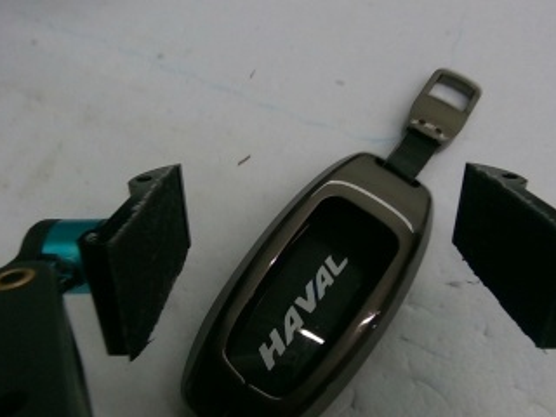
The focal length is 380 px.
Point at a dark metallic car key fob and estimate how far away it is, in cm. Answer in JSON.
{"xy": [308, 301], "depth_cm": 9.6}
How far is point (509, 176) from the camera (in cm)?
9.6
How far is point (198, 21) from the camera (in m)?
0.16
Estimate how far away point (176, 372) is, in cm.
9.8
